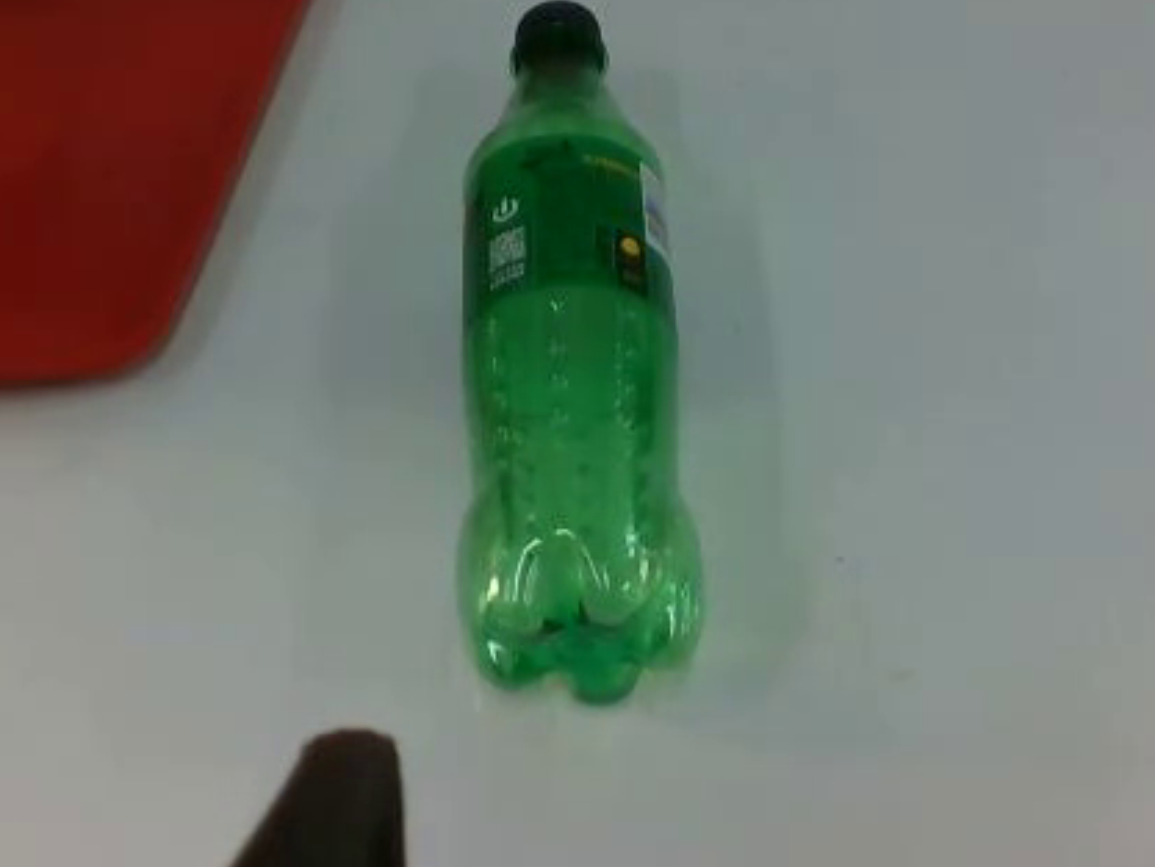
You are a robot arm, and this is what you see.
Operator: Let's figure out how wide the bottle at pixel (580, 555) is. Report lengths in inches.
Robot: About 2.2 in
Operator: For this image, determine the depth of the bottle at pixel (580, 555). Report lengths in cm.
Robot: About 41.8 cm
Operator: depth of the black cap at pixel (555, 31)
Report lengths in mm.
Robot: About 546 mm
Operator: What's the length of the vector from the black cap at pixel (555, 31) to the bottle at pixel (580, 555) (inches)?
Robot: About 8.0 in
